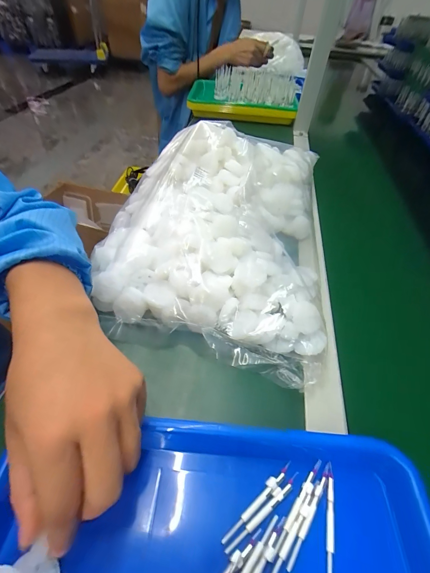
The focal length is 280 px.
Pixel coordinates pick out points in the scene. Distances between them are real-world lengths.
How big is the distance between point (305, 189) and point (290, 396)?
35.4 cm

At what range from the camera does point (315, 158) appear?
0.548m

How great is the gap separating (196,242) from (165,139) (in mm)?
914

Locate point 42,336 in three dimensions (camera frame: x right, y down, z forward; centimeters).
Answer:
(-12.4, 3.6, 20.1)

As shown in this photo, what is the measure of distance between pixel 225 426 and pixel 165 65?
97.9 centimetres

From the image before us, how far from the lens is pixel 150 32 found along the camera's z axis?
2.484ft

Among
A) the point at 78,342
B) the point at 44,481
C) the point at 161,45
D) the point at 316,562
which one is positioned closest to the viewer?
the point at 44,481

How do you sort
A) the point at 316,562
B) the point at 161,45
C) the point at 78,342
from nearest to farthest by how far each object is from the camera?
the point at 78,342, the point at 316,562, the point at 161,45

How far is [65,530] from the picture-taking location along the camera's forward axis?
0.166 metres

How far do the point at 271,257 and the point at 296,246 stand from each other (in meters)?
0.090

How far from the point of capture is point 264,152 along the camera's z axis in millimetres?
507

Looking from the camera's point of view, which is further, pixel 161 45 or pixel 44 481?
pixel 161 45

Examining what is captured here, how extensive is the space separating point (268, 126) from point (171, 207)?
58.0cm

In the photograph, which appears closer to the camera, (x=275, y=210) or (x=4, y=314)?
(x=4, y=314)

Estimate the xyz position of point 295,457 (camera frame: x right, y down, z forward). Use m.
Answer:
(0.071, 0.151, 0.248)

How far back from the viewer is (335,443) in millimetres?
242

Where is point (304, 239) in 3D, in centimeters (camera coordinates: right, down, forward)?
(15.0, -7.9, 47.1)

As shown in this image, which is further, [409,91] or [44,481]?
[409,91]

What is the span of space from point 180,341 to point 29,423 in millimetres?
177

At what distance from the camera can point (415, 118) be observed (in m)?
0.902

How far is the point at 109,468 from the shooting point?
0.173 meters

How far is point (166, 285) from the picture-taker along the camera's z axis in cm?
33.7

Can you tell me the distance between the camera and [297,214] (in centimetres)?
47.5
